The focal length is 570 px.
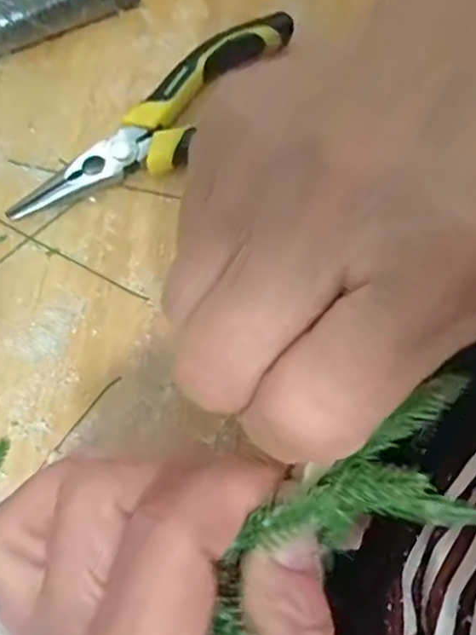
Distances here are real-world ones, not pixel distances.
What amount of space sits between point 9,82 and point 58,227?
8.0cm

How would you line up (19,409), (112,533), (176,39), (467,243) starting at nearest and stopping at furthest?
(467,243), (112,533), (19,409), (176,39)

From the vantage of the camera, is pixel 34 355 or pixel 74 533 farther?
pixel 34 355

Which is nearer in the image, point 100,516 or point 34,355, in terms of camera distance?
point 100,516

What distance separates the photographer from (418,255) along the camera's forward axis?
3.92 inches

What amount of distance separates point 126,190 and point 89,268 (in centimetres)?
4.2

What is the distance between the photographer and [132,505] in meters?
0.128

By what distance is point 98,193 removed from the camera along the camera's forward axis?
0.901 ft

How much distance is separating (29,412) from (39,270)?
0.066m

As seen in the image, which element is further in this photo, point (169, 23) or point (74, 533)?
point (169, 23)

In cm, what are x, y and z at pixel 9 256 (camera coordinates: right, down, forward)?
(-10.6, -2.8, 26.5)

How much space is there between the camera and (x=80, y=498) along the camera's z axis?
12.9 centimetres

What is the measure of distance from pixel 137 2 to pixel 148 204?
106mm

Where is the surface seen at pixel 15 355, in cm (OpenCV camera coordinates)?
(-10.0, 1.7, 25.3)

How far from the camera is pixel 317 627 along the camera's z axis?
118mm

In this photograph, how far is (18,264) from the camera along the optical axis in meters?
0.264

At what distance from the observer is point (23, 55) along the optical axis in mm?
289

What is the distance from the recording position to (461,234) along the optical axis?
3.80 inches

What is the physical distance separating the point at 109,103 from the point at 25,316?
0.373 feet

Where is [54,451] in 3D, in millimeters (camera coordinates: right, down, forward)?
(-80, 58, 243)

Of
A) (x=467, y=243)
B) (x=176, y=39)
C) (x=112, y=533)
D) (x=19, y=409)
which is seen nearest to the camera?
(x=467, y=243)

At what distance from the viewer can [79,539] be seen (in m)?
0.124
